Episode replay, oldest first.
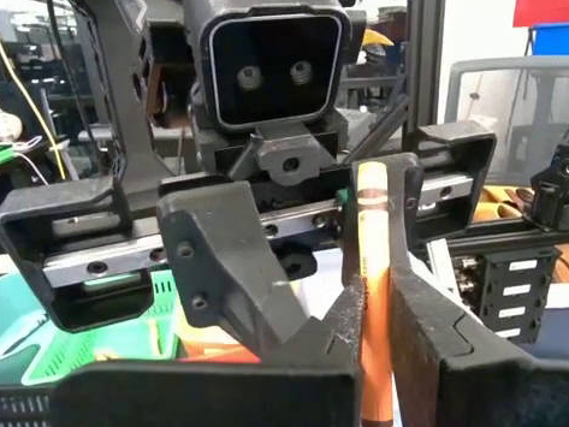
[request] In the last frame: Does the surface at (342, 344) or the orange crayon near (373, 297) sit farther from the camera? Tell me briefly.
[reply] It would be the orange crayon near (373, 297).
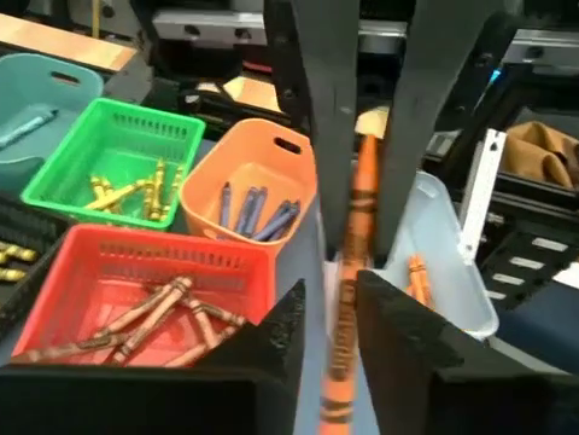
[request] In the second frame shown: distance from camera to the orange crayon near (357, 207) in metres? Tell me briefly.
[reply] About 0.113 m.
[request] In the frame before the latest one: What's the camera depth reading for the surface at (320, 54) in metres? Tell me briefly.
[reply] I'd say 0.138 m.
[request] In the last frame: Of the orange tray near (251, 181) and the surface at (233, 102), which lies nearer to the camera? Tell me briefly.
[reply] the orange tray near (251, 181)
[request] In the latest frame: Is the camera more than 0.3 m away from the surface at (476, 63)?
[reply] no
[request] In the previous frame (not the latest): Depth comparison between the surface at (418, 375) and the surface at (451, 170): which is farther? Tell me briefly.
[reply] the surface at (451, 170)
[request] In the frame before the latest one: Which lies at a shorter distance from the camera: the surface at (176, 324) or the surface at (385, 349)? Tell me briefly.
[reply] The surface at (385, 349) is closer.
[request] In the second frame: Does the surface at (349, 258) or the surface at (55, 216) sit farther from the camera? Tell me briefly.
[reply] It would be the surface at (55, 216).
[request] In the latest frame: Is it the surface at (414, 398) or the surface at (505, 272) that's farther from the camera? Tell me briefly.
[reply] The surface at (505, 272) lies farther out.
